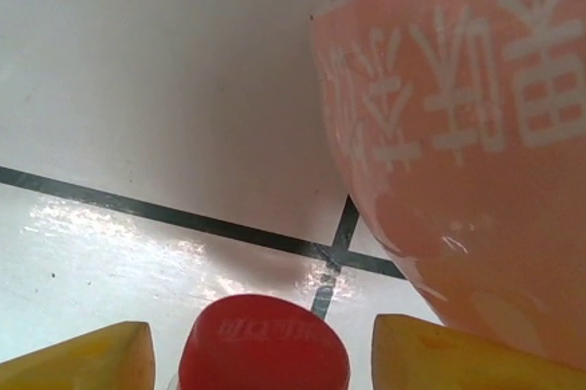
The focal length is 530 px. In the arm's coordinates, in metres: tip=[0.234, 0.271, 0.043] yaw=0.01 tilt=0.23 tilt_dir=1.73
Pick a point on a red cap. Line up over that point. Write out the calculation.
Red cap: pixel (263, 373)
Going straight down, the gripper lands at: (260, 347)
Error right in the image ≈ 0.001 m
Error up in the image ≈ 0.007 m (measured parallel to the ground, though from here the point appears below the landing spot)
Image right, in the arm's axes = (cos(yaw), sin(yaw)) = (cos(0.01), sin(0.01)) = (1.000, 0.010)
Image up, in the arm's axes = (-sin(yaw), cos(yaw)) = (-0.010, 1.000)
Move = error right × image right + error up × image up = 0.001 × (1.000, 0.010) + 0.007 × (-0.010, 1.000) = (0.001, 0.007) m
New position = tip + move = (0.234, 0.271) + (0.001, 0.007) = (0.235, 0.278) m
Distance to move = √(0.001² + 0.007²) = 0.007 m
Lined up already (within 0.02 m)? 0.007 < 0.02, so yes
